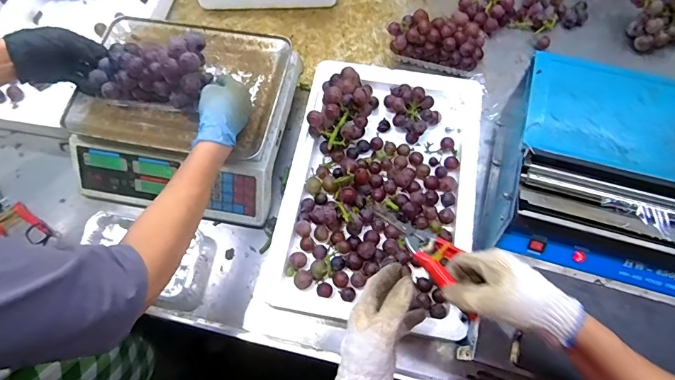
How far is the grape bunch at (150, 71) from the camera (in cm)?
62.7
